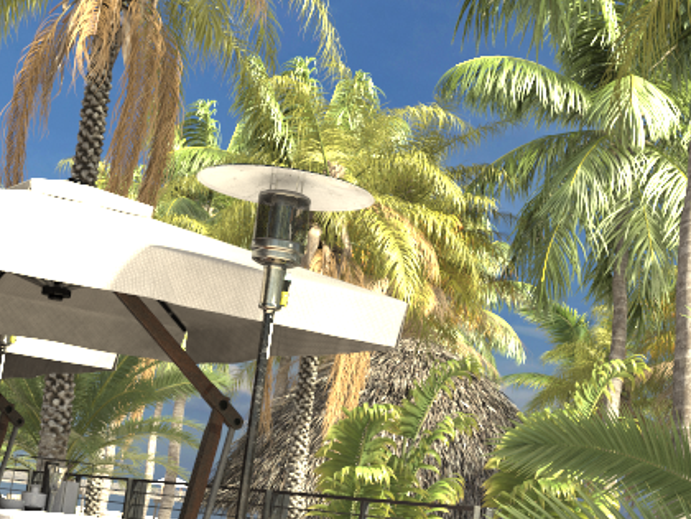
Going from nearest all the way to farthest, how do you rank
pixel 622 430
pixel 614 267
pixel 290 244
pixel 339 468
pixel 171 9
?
pixel 290 244 < pixel 622 430 < pixel 339 468 < pixel 171 9 < pixel 614 267

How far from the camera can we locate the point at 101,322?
27.4 ft

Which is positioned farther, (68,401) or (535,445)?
(68,401)

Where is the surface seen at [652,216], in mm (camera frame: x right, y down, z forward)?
(6284, -877, 29481)

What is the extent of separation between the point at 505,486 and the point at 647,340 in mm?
26271

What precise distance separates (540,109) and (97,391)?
46.9ft

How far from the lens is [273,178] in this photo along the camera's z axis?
5844 millimetres

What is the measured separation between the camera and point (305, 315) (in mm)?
6294

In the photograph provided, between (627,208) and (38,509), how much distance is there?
2517 cm

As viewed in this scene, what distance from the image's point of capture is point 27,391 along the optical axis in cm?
2217

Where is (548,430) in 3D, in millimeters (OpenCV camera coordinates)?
(996, 839, 7088)

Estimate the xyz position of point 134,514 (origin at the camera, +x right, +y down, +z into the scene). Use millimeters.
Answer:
(-1227, 1492, 8671)

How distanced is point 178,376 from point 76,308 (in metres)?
14.1

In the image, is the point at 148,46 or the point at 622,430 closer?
the point at 622,430

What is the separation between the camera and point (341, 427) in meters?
15.1

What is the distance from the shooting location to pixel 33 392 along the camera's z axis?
23.0m

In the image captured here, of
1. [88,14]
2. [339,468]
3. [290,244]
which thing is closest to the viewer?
[290,244]

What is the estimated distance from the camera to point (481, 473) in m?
24.2

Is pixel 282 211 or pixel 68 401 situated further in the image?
pixel 68 401

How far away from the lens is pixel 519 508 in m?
13.5

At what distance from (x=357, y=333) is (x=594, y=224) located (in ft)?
90.5

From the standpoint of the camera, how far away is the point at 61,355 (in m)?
9.26

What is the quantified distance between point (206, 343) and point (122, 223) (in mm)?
2034
